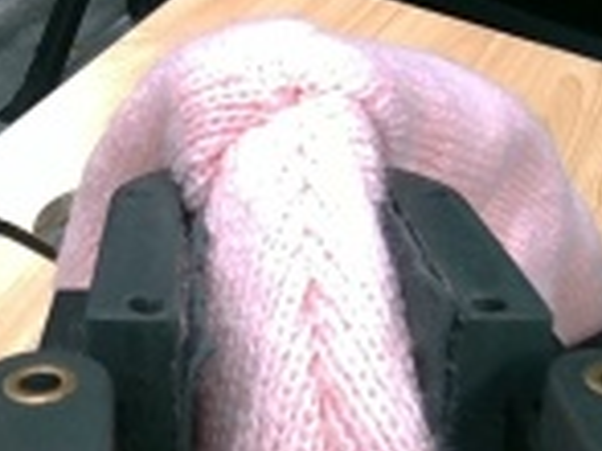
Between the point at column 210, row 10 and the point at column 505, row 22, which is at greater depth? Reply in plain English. The more distant is the point at column 505, row 22.
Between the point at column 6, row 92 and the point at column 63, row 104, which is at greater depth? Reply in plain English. The more distant is the point at column 6, row 92.
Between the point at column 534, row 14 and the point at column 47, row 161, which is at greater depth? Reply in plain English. The more distant is the point at column 534, row 14.
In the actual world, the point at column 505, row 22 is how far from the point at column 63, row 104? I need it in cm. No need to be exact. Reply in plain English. About 108 centimeters apart.
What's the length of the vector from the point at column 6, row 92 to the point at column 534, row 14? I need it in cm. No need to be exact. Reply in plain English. The distance is about 85 centimeters.
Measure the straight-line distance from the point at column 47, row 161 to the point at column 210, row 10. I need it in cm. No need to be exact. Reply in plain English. Roughly 16 centimeters.
